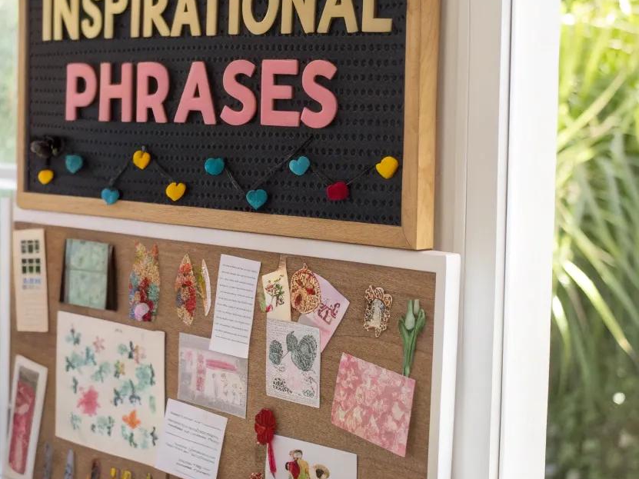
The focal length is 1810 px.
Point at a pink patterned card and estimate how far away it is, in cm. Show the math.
Pixel: (374, 404)
Endpoints: (341, 354), (405, 454)
Size in the image = sqrt((405 - 341)^2 + (454 - 354)^2) = 119 px
Physical size ≈ 12.2 cm
Distance from the camera = focal length * physical size / size in the image = 1810 * 12.2 / 119 = 185.6 cm
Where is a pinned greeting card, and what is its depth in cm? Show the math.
Pixel: (109, 386)
Endpoints: (89, 317), (131, 457)
Size in the image = sqrt((131 - 89)^2 + (457 - 317)^2) = 146 px
Physical size ≈ 17.5 cm
Distance from the camera = focal length * physical size / size in the image = 1810 * 17.5 / 146 = 217.0 cm
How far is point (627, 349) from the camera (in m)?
1.83
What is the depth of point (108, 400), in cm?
215.9
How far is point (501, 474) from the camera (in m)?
1.85
